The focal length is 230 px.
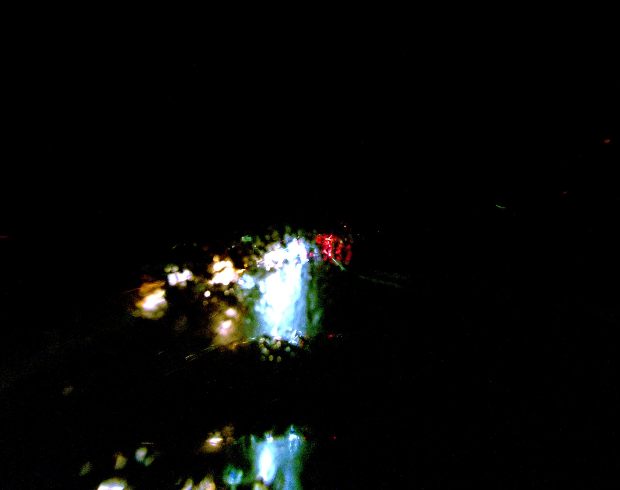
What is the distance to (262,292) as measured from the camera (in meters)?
7.61

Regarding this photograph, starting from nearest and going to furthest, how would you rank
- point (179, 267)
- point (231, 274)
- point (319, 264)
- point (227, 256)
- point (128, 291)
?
point (128, 291) → point (179, 267) → point (231, 274) → point (227, 256) → point (319, 264)

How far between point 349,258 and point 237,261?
1494 inches

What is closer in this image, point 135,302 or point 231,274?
point 135,302

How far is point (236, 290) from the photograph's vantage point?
23.5ft

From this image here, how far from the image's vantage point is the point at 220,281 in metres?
6.69

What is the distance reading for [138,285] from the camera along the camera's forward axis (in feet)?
11.4

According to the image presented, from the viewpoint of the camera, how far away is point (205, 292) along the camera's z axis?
6.38 metres

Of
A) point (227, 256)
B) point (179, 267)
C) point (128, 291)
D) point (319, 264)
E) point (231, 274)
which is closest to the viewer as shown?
point (128, 291)

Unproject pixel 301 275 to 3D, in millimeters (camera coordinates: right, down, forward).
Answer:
(-636, 1564, 11464)

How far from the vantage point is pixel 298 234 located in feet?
42.7

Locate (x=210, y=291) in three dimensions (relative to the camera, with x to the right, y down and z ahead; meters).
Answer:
(-2.87, 1.31, 6.43)

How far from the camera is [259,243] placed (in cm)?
1440

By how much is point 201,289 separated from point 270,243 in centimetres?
835

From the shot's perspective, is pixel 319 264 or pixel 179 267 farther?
pixel 319 264

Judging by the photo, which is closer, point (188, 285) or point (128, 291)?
point (128, 291)

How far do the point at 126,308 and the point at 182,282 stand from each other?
3370mm

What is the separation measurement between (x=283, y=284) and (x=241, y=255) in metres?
1.92

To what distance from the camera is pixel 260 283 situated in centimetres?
941

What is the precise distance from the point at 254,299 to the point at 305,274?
629 centimetres

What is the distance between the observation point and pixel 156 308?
373 centimetres

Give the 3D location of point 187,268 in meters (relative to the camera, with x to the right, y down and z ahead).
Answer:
(-3.63, 0.70, 6.65)

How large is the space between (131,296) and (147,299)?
1.03 ft
